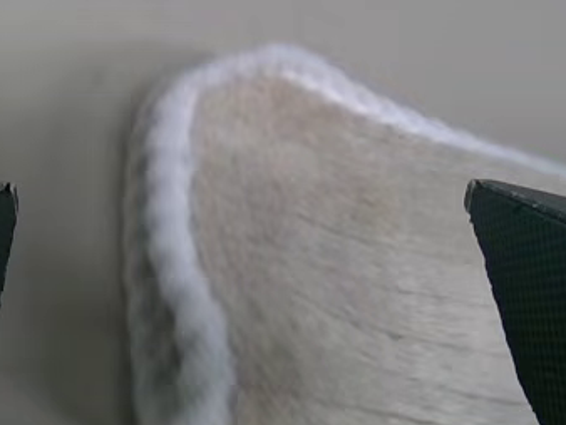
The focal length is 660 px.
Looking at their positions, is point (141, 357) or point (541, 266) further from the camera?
point (141, 357)

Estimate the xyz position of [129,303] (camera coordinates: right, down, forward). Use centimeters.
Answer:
(-3.2, 1.9, 13.7)

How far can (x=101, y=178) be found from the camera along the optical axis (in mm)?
147

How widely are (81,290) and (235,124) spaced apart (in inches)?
2.45

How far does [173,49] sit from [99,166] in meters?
0.047

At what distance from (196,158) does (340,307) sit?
0.159 feet

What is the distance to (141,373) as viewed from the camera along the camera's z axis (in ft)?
0.430

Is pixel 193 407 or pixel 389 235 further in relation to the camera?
pixel 389 235

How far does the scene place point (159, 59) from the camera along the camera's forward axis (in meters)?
0.173

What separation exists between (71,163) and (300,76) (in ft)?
0.261

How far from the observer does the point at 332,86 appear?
0.663 feet

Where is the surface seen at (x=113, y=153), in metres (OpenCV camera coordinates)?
(-0.040, -0.014, 0.152)

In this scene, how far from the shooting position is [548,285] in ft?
0.291

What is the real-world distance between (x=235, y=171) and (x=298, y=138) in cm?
2.6

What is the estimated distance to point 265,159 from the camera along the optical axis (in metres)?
0.169

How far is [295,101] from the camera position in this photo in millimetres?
189

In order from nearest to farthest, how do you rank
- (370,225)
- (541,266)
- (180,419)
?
(541,266), (180,419), (370,225)

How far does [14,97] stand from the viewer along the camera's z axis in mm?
145

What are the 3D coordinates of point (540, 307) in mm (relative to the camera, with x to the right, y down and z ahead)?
(32, 12, 91)

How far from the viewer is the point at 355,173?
0.608ft

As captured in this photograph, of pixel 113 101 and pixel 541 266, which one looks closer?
pixel 541 266

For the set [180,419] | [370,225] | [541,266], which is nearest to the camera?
[541,266]

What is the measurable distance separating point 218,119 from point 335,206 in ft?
0.122
